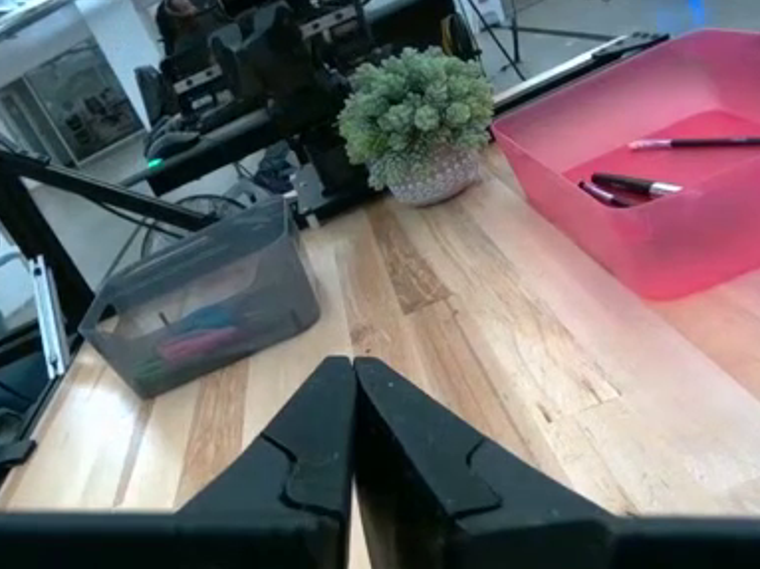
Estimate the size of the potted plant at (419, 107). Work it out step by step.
Real span ≈ 13.8 cm
Edge pixels: (395, 195), (435, 50)
Span in the image = √((435 − 395)² + (195 − 50)²) = 150 px
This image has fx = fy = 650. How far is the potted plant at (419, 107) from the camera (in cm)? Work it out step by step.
Depth = focal length × real span / span in the image = 650 × 13.8 / 150 = 59.8 cm
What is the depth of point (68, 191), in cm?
74.7
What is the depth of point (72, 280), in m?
0.79
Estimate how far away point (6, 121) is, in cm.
473.5
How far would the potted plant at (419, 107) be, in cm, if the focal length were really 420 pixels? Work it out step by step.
Depth = focal length × real span / span in the image = 420 × 13.8 / 150 = 38.6 cm
